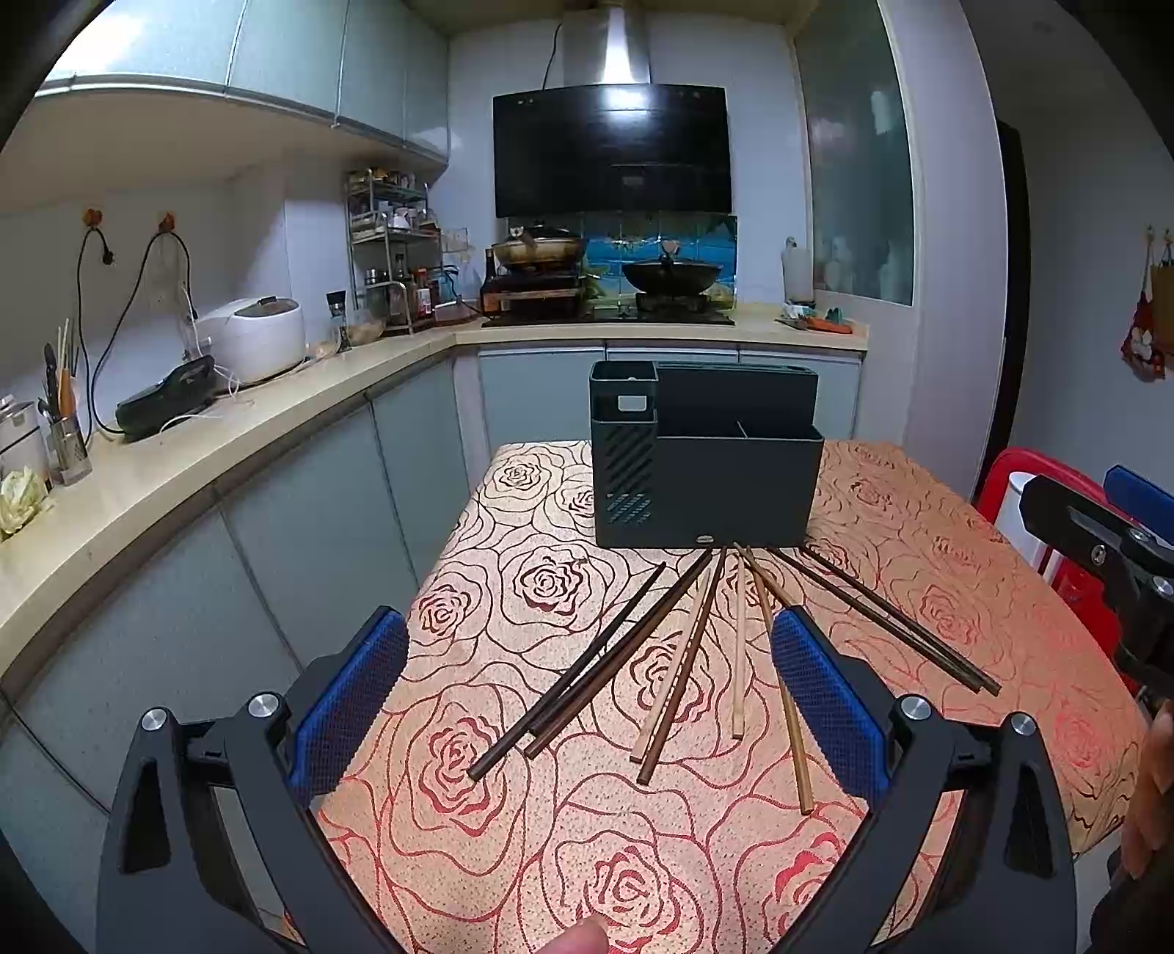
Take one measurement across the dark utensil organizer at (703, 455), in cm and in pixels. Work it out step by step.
Actual size ~ 16.7 cm
Edges: (706, 365), (706, 544)
Apparent size = 544 - 365 = 179 px
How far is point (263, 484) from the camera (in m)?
0.552
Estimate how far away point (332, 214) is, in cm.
105.7
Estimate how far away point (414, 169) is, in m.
1.304
